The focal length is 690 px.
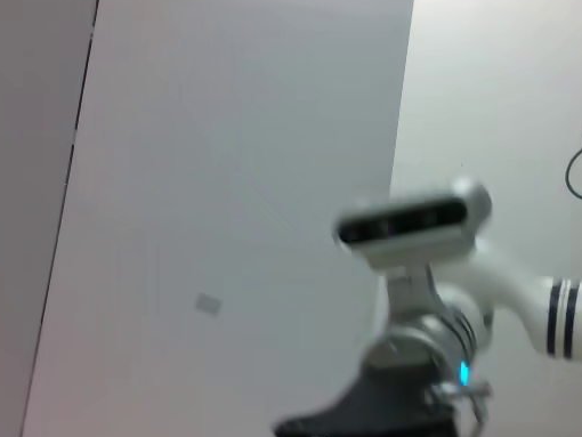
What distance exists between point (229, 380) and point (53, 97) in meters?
0.392

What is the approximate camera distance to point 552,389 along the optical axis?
2636 millimetres

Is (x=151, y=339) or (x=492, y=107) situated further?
(x=492, y=107)

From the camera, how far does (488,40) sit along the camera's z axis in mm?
2364

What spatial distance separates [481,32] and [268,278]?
6.162 feet

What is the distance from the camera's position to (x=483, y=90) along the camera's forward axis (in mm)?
2277

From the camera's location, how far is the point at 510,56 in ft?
7.527

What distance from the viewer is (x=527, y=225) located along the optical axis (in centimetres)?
222.3

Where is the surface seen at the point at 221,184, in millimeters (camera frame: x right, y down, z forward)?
(-85, -42, 858)

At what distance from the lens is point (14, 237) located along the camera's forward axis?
777 millimetres

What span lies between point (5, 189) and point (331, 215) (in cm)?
36.3

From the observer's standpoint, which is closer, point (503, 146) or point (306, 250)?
point (306, 250)

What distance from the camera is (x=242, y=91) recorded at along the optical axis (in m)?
0.870

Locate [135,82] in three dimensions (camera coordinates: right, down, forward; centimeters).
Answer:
(-19.6, -17.1, 88.4)

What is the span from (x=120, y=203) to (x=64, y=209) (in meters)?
0.070

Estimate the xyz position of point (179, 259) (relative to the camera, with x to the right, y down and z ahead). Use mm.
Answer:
(-136, 50, 851)

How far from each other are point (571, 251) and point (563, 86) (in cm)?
53.6

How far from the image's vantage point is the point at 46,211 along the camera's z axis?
0.836 metres

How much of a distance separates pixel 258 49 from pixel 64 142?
10.40 inches

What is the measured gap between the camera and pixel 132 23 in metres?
0.896
